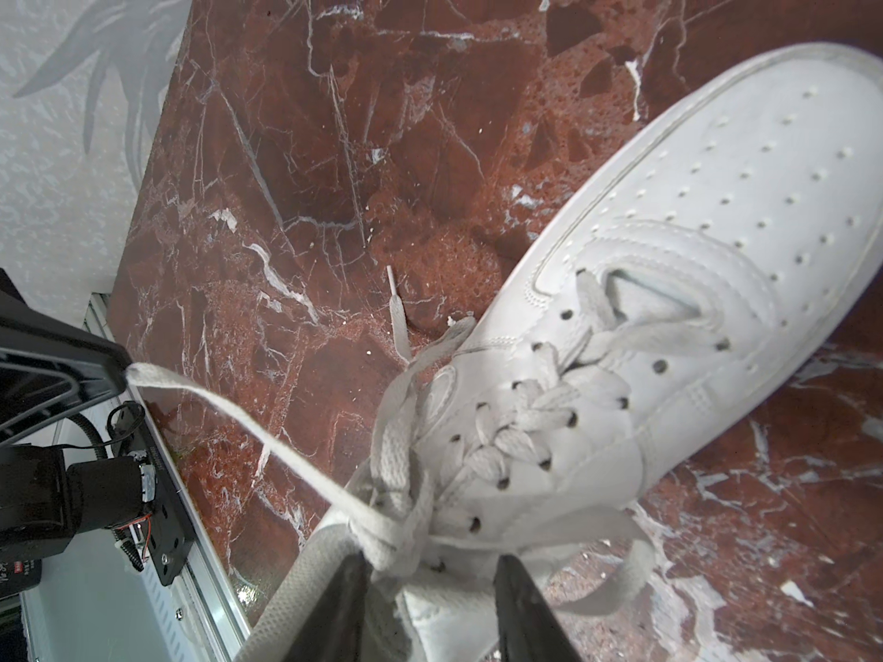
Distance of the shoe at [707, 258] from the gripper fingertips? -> Around 106 millimeters.
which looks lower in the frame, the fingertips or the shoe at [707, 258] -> The fingertips.
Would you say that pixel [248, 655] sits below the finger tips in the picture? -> Yes.
